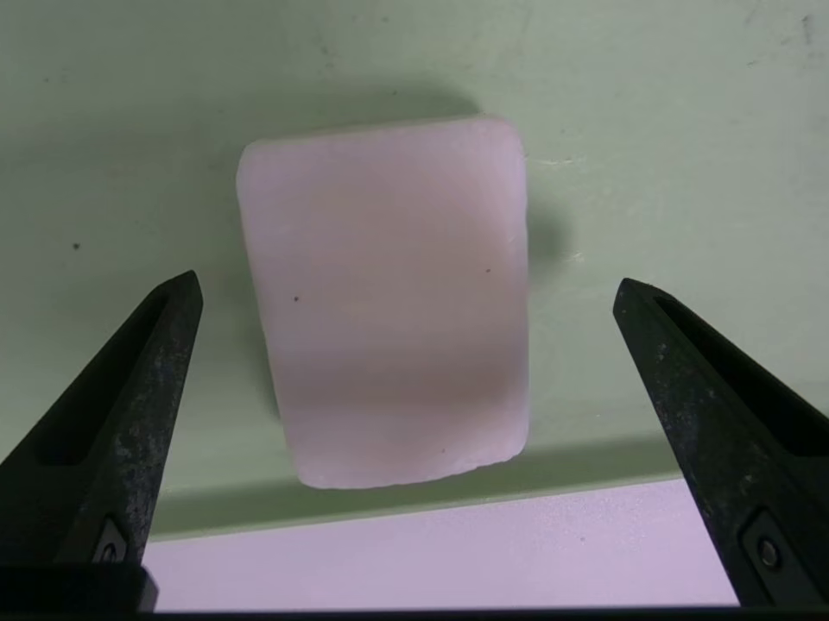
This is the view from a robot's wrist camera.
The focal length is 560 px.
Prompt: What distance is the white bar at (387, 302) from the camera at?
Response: That's 119mm.

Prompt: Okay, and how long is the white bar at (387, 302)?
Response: Roughly 83mm.

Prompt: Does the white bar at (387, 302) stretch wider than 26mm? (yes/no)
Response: yes

